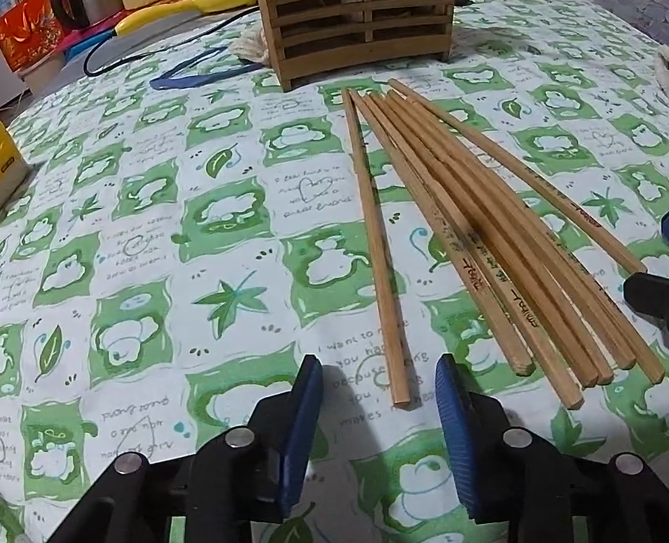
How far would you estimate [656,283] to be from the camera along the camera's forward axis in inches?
4.17

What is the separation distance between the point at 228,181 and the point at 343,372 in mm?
121

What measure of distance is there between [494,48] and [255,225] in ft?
0.89

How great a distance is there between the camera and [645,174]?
16.9 centimetres

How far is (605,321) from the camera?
0.392ft

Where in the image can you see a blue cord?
(190, 80)

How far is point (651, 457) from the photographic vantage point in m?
0.09

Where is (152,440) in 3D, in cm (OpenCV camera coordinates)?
(-6.7, 5.9, 11.6)

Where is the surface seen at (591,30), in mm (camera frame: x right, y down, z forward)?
(311, -310, 328)

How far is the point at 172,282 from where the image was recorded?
15.8 centimetres

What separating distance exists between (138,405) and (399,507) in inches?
3.90

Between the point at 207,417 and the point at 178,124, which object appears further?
the point at 178,124

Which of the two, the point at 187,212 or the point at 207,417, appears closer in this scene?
the point at 207,417

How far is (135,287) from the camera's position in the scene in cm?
15.9

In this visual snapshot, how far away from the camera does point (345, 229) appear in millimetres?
166

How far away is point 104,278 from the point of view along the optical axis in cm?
16.4

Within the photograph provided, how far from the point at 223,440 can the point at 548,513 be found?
6.9cm

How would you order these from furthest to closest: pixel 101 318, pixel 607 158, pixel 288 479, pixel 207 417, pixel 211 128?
pixel 211 128
pixel 607 158
pixel 101 318
pixel 207 417
pixel 288 479
